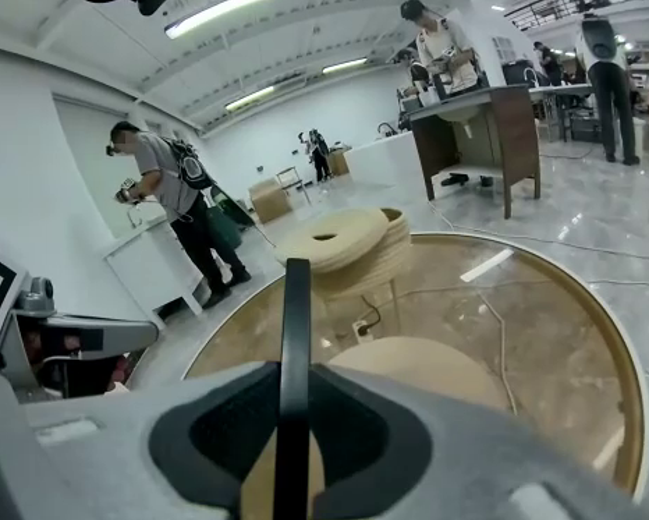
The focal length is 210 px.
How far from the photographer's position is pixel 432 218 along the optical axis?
1.510 m

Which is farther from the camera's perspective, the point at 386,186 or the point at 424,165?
the point at 386,186

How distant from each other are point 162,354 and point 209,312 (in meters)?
0.475

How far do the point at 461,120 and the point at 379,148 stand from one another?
1.405 metres

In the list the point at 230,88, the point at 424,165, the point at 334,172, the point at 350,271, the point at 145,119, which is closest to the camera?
the point at 350,271

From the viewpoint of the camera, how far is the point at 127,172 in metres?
1.804

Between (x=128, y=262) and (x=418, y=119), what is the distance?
2.501m

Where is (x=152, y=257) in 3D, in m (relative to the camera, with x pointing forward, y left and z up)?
(1.235, 1.246, 0.020)

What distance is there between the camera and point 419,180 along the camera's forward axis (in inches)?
95.87

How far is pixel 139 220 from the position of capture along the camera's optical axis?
1564mm

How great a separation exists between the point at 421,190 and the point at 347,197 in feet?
3.663

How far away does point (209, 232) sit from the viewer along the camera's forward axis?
4.613ft

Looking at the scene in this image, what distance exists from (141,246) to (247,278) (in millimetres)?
883

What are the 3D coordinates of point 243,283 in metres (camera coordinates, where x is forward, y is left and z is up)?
(1.720, 0.698, -0.207)

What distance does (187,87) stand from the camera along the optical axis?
8.678 feet

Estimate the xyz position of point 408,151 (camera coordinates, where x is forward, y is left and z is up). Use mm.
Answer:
(2485, -1102, 1368)

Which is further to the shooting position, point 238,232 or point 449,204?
point 238,232

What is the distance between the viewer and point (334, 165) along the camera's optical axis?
16.942 feet

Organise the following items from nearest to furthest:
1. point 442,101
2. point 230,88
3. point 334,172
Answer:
point 442,101, point 230,88, point 334,172

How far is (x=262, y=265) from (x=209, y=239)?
597 millimetres

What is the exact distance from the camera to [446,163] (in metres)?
1.698

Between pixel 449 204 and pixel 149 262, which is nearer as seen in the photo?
pixel 149 262

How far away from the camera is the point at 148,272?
4.153 ft
